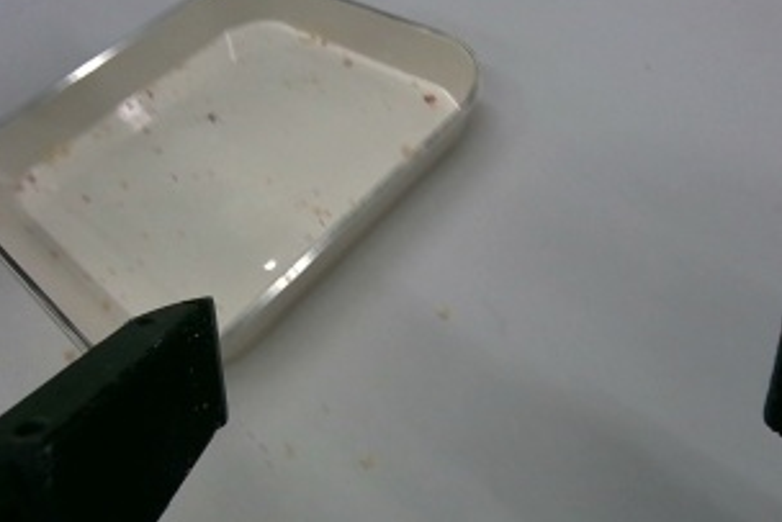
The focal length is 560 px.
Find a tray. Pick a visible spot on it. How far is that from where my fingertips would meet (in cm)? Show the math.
Where the fingertips would meet: pixel (485, 317), depth: about 11.2 cm
Tray: pixel (14, 147), depth: about 21.1 cm
Ahead = object depth - fingertip depth = 21.1 - 11.2 = 9.9 cm
Right of the fingertips: about -17.2 cm
Down from the fingertips: about -5.7 cm
Total distance = sqrt(ahead^2 + right^2 + down^2) = sqrt(9.9^2 + (-17.2)^2 + (-5.7)^2) = 20.6 cm
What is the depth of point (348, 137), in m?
0.199
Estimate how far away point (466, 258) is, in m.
0.166
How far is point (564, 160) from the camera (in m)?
0.182
